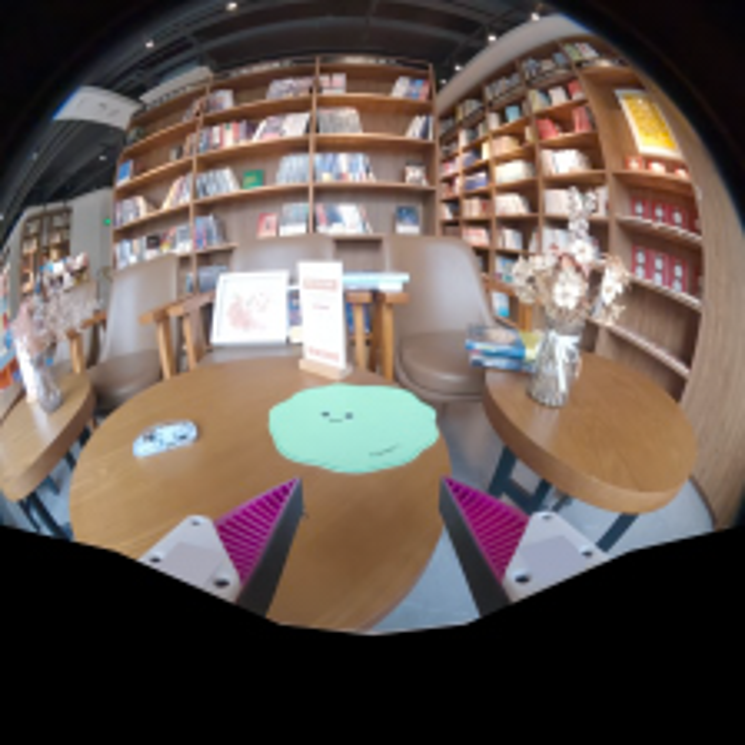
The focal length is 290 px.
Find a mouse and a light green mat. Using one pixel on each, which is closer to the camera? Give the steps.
Mouse: pixel (164, 437), depth: about 33.5 cm
Light green mat: pixel (354, 427), depth: about 41.3 cm
Depths: 33.5 < 41.3
Closer: mouse
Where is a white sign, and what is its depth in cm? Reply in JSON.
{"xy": [254, 310], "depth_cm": 102.1}
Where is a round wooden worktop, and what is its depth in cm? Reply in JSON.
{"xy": [234, 473], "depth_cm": 31.5}
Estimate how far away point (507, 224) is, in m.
2.687
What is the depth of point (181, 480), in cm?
28.8
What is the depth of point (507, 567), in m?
0.069
